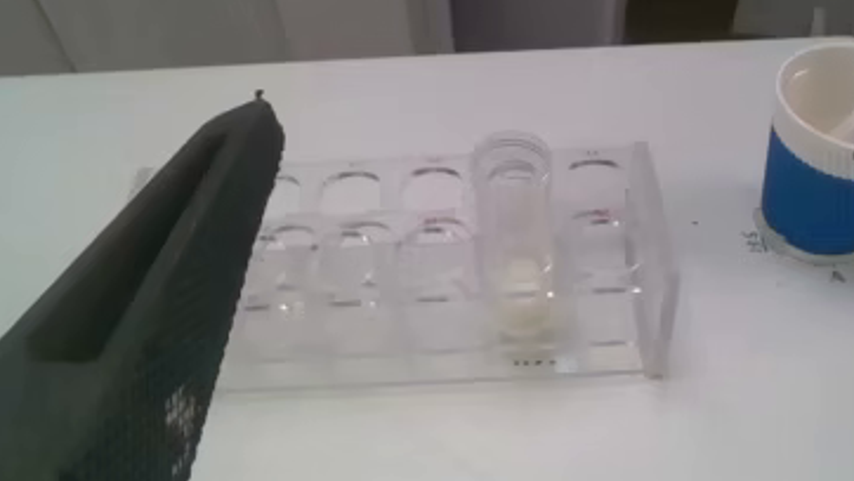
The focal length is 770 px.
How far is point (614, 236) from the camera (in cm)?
32.7
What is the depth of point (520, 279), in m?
0.322
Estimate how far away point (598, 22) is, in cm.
118.3
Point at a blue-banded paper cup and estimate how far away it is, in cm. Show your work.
Position in the image: (819, 222)
Edge pixels: (811, 257), (844, 41)
Size in pixels = √((844 − 811)² + (257 − 41)²) = 219 px
Real size ≈ 10.7 cm
Distance = focal length × real size / size in pixels = 770 × 10.7 / 219 = 37.6 cm
